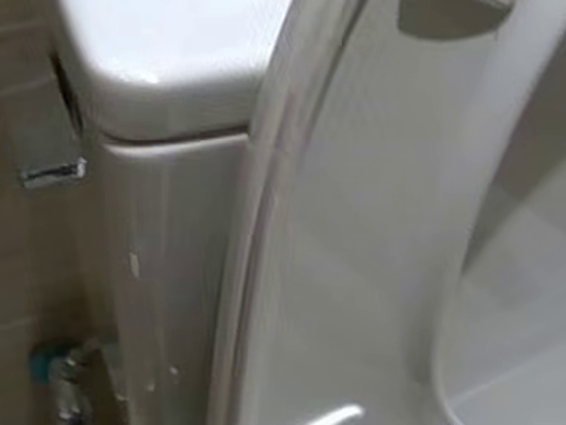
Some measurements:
What distance is pixel <49, 244> from the camera at in cm?
=> 76.9 centimetres.
Tell me if pixel <195, 118> is beyond 50 centimetres from the camera. Write 1 for yes and 0 for no.
=> 0
For this image, determine the depth of pixel <168, 421>. Report lengths in cm.
=> 44.0 centimetres.
If you measured straight from pixel <49, 244> to pixel <67, 55> with a ruler, what would you get in cm?
=> 44.5 centimetres.
